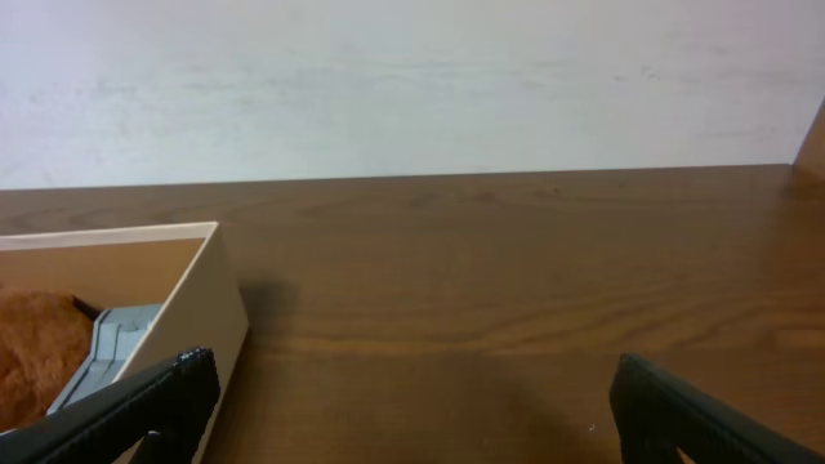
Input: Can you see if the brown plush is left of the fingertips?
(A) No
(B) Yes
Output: B
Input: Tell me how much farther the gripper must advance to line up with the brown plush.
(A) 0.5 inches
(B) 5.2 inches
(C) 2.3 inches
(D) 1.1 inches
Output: B
